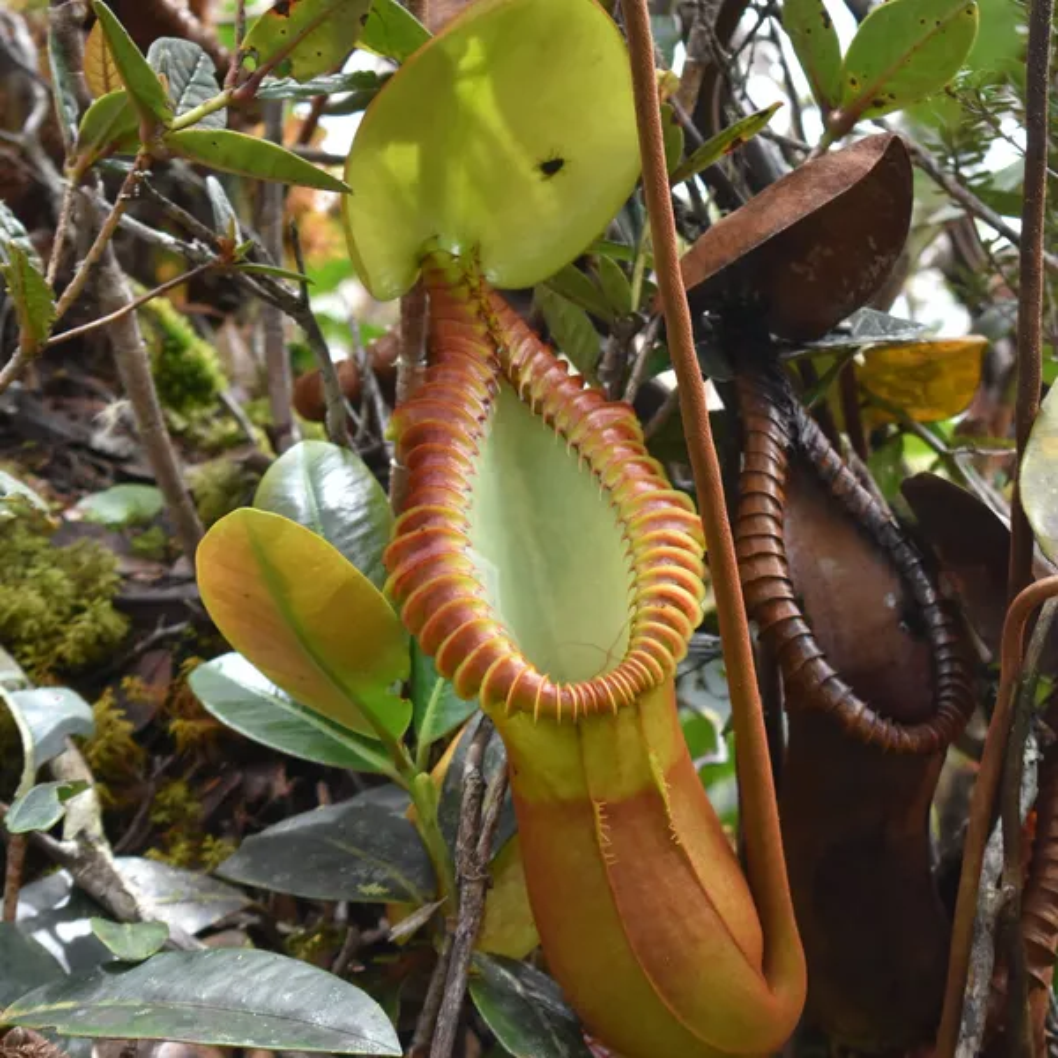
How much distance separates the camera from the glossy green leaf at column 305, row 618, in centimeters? 41 centimeters
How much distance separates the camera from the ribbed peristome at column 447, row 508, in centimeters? 39 centimeters
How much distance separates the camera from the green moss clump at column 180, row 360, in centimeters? 78 centimeters
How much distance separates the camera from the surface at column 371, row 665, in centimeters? 42 centimeters
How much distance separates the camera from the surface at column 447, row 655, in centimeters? 38 centimeters
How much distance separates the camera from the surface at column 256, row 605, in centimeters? 40 centimeters
